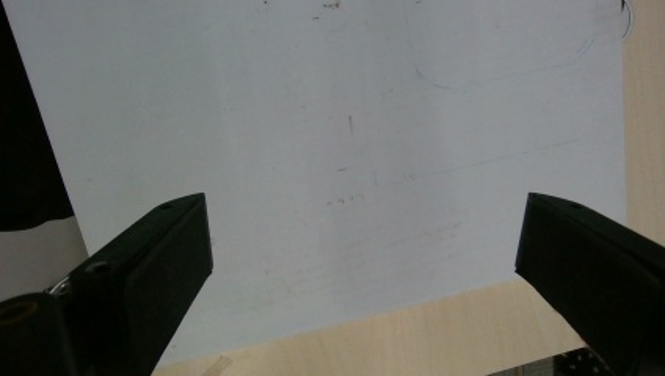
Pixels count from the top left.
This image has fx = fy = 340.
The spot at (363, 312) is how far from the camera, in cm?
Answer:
32.4 cm
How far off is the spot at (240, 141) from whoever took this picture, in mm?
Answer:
284 mm
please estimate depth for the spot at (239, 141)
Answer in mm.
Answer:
284 mm
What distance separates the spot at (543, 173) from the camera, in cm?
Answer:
32.8 cm
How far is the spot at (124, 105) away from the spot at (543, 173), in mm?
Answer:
377 mm
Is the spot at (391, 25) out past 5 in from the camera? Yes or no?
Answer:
yes
